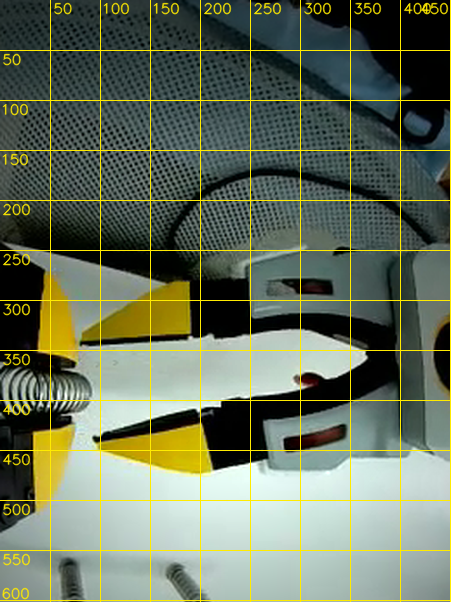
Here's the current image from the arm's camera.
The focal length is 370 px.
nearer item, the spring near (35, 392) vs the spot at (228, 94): spring near (35, 392)
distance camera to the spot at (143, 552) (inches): 8.5
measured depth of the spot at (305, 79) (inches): 7.4
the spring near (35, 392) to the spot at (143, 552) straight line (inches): 7.8
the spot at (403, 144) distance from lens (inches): 8.1
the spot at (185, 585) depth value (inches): 7.7
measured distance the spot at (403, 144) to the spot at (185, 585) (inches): 13.0
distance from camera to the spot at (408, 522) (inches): 13.3
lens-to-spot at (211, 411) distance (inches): 5.3
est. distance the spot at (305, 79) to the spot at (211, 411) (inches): 7.5
